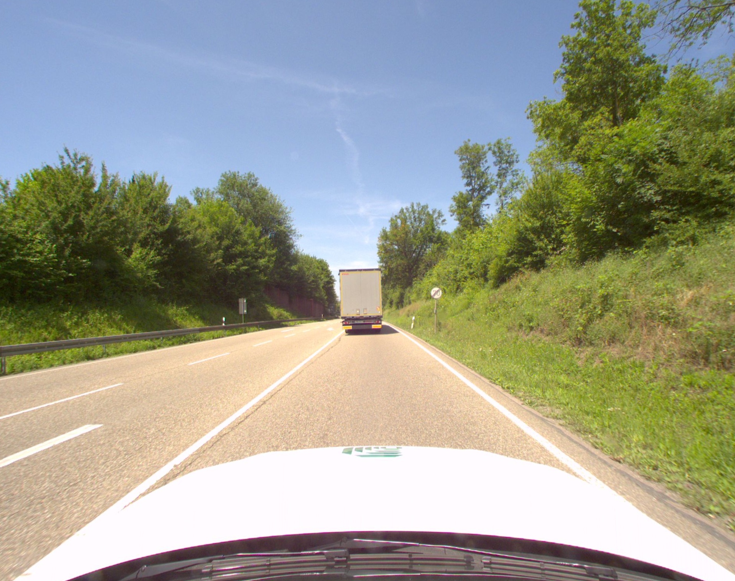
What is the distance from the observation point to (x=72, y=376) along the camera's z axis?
985 cm

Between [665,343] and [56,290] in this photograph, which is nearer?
[665,343]

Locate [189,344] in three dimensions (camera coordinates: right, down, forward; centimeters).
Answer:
(-1005, 302, 2072)

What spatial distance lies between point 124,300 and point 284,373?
1706cm

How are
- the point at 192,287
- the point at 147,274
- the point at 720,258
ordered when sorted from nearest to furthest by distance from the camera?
1. the point at 720,258
2. the point at 147,274
3. the point at 192,287

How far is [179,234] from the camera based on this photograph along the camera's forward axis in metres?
26.7

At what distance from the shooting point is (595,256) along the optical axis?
11212 millimetres

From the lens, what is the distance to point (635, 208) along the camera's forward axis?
1000 centimetres

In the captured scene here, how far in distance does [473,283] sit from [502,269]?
4.94 metres

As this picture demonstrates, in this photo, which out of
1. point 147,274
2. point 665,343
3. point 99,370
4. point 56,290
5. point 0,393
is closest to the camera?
point 665,343

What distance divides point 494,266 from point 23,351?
61.0 feet

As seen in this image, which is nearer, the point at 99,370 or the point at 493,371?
the point at 493,371

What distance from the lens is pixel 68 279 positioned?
1827 cm

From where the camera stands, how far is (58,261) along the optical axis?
672 inches

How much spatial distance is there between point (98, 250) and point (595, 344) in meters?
21.4

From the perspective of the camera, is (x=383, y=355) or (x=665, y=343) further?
(x=383, y=355)

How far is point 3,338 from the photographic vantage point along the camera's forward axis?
1254 centimetres

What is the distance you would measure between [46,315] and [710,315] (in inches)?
815

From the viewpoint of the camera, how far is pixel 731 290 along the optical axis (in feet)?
19.2

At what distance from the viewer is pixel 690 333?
5.84 meters

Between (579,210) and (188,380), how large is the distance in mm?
12257

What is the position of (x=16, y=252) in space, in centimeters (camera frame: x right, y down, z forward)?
(-1435, -153, 1517)

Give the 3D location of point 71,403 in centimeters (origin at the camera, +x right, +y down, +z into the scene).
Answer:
(-545, 205, 670)
